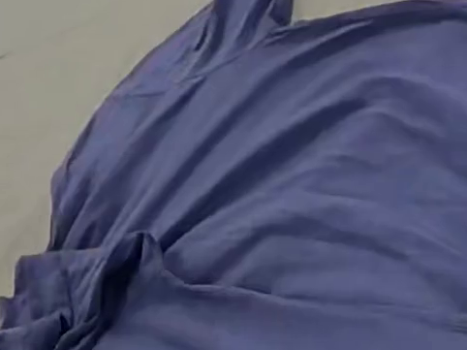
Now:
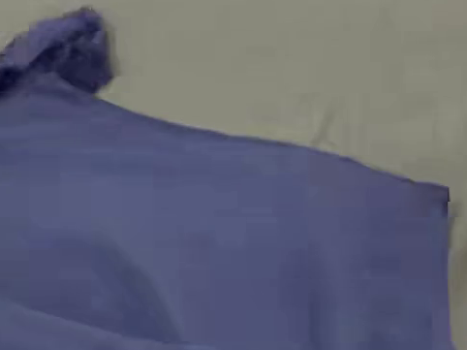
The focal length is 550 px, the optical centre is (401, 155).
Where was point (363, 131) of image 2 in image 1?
out of view
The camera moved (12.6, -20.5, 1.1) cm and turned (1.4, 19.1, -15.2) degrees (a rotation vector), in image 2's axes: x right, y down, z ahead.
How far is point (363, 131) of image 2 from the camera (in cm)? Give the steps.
In image 1: out of view, so can't triangulate
Estimated depth ~ 50.9 cm
